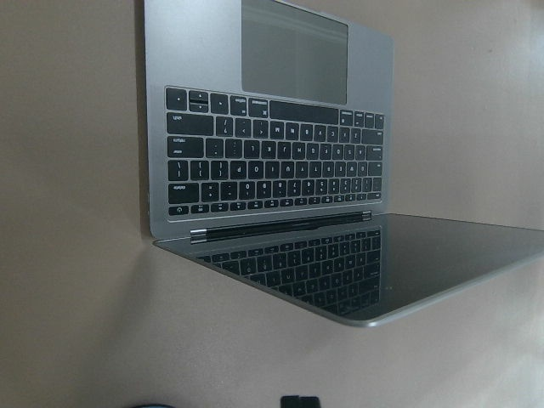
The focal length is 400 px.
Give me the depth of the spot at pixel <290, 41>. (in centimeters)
37.6
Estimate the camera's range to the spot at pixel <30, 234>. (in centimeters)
26.6
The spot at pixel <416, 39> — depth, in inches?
20.3
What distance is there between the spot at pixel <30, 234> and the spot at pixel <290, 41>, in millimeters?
275
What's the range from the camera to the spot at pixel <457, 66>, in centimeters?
58.6
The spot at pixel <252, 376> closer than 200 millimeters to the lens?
No
